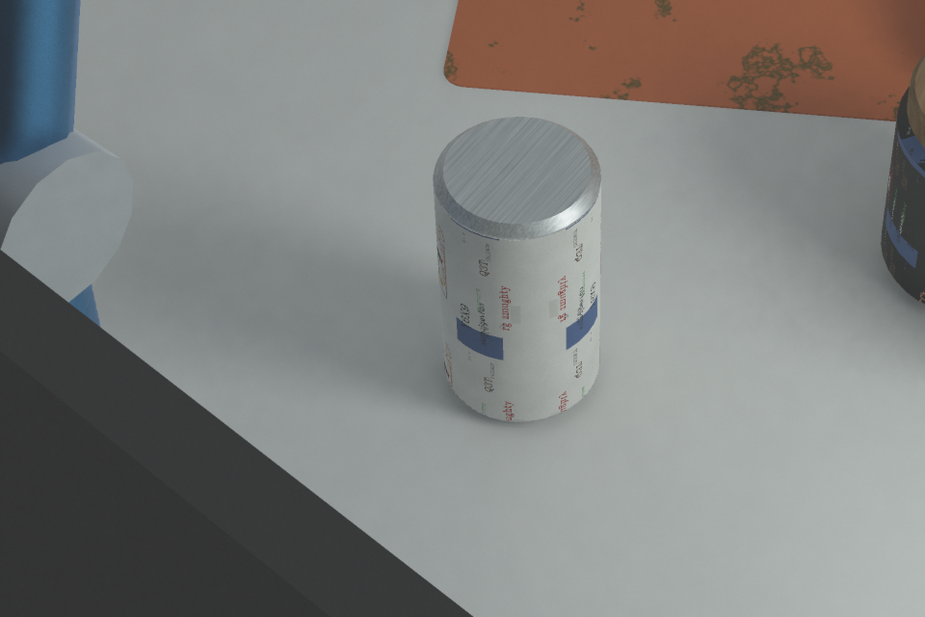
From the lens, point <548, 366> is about 41.4 in away.
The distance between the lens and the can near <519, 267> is 39.5 in.
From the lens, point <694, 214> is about 45.5 in away.
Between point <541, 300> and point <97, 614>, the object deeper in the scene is point <541, 300>.
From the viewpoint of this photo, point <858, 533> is 40.9 in away.
